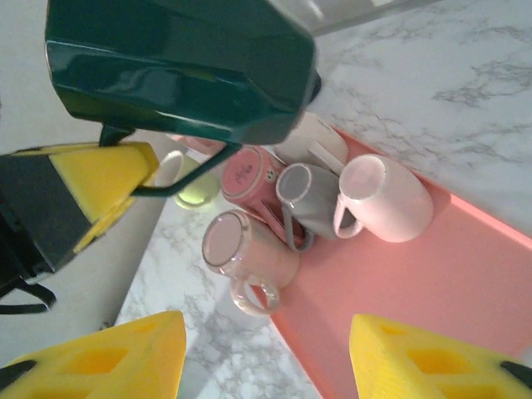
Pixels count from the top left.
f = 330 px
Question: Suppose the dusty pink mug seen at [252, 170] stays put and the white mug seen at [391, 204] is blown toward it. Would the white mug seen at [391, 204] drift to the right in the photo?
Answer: No.

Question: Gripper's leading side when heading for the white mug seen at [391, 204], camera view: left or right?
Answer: Right.

